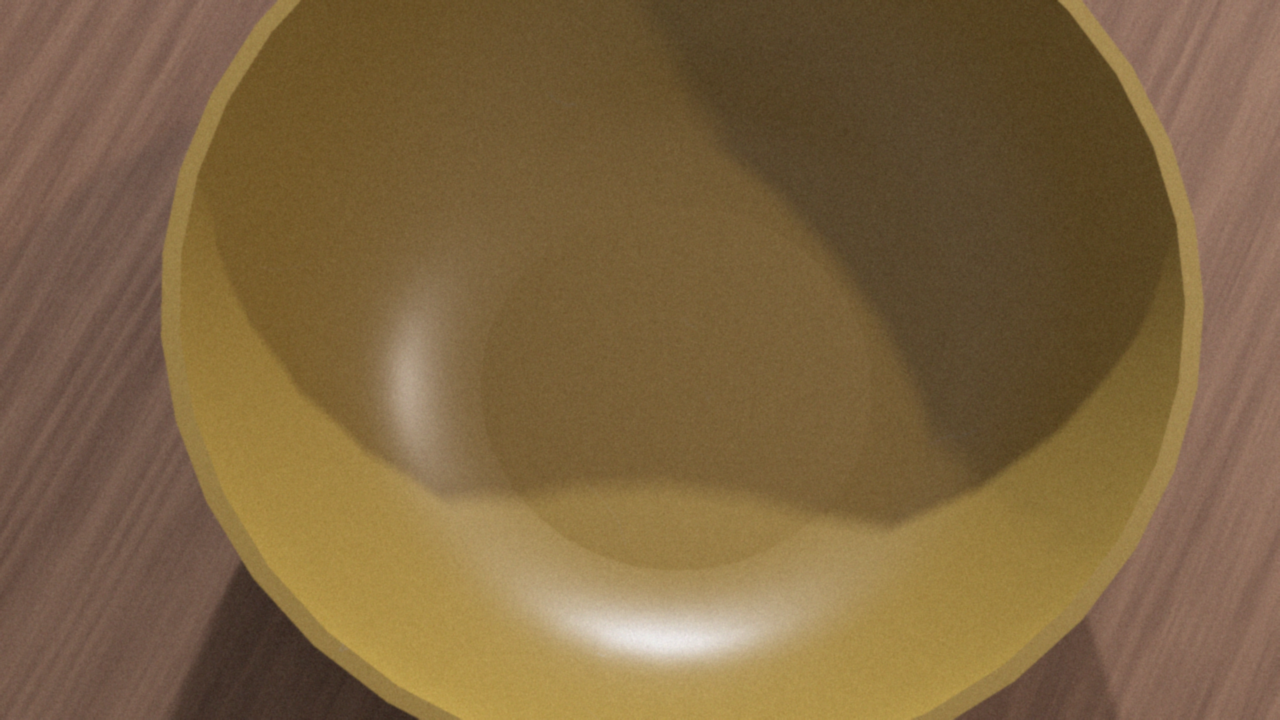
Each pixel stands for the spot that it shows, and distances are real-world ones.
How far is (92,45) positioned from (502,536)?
4.83 inches

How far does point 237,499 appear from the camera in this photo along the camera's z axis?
51.4cm

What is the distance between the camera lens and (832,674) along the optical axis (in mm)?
533

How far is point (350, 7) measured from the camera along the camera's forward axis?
1.809ft

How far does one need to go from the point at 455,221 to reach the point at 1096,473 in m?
0.123

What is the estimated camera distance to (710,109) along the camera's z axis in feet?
1.905

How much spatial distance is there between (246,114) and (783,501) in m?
0.113

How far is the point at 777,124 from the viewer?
0.580 m

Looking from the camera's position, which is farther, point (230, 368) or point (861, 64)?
point (861, 64)

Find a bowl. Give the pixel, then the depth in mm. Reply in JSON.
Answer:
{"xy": [682, 345], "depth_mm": 570}

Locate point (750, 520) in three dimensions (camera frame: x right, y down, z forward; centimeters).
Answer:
(1.9, 2.8, 55.8)

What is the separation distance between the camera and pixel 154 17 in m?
0.597

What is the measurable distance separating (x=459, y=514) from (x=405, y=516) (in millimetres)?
11

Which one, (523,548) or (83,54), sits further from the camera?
(83,54)

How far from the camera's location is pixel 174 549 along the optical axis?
559mm

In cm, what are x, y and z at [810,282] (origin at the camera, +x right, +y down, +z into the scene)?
(3.0, -1.4, 57.5)

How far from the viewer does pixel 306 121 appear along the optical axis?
553 millimetres
